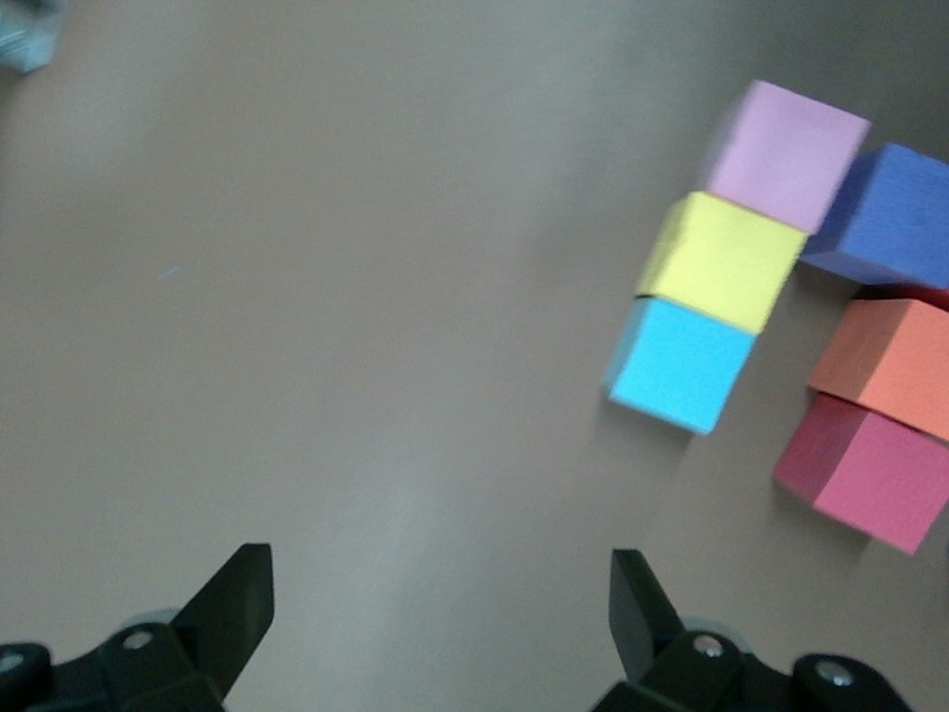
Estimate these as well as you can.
- How far apart sideways are the gripper tips and the yellow block at (x=722, y=258), and in what direction in mm? A rough figure will do. Say it as you would aloud.
- one hundred forty millimetres to the right
- left or right to line up w/ the pink block at (x=868, y=470)?
- right
- Which one is the hand closer to, the blue cube at (x=884, y=230) or the light blue block at (x=676, y=362)?
- the light blue block
- Estimate how much forward motion is left before the fingertips draw level with the yellow block at (x=722, y=258). [mm] A rough figure will do. Say it as you would aloud.
- one hundred fifty-two millimetres
- Report the depth value at the pink block at (x=868, y=470). [mm] A rough figure will do. Say it as you would aloud.
- three hundred ten millimetres
